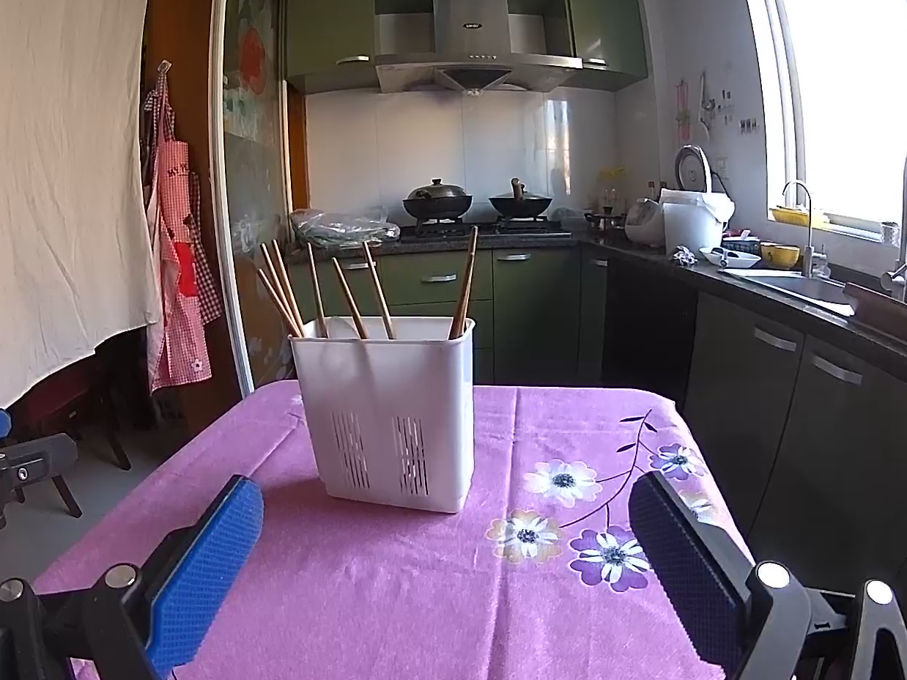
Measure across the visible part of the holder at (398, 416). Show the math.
True size: about 16.0 cm
Edge pixels: (382, 322), (382, 504)
Size in pixels = 504 - 322 = 182 px
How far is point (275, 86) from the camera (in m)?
1.67
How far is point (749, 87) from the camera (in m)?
1.19
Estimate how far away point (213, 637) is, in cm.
23.9
